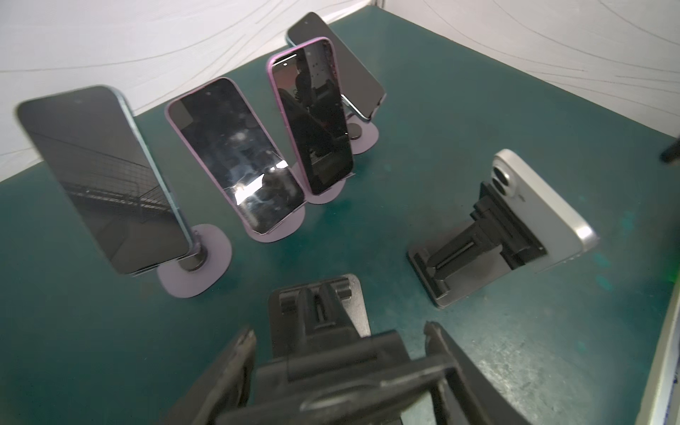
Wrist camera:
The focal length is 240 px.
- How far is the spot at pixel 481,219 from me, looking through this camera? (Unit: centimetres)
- About 21.0 centimetres.
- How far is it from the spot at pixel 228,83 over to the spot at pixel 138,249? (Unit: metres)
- About 0.172 metres.
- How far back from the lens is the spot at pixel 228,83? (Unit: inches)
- About 9.4 inches.
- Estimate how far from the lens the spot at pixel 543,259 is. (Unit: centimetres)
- About 18.6 centimetres.
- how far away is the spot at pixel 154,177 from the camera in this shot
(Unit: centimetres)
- About 20.8 centimetres.
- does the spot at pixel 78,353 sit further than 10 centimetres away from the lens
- Yes.
